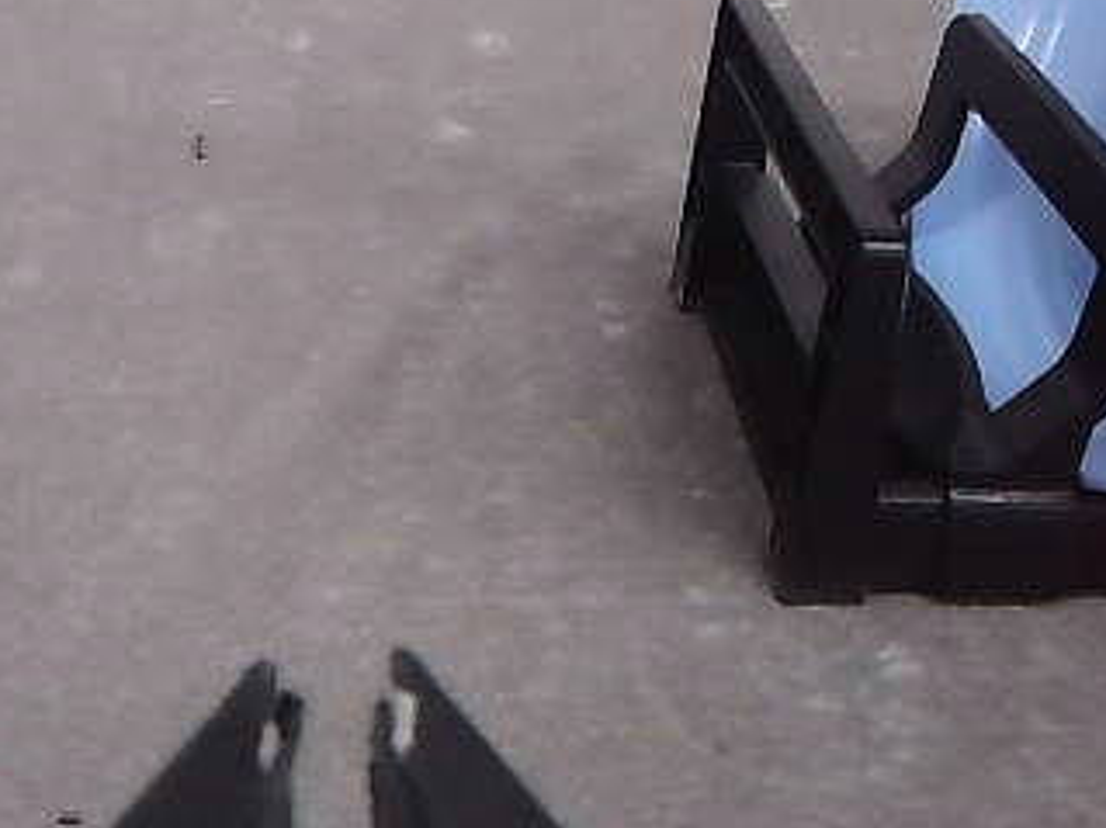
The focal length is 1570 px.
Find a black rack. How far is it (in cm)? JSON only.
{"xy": [903, 486], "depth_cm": 30.3}
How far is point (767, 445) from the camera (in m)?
0.328
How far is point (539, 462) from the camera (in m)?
0.343
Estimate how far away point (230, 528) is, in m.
0.322
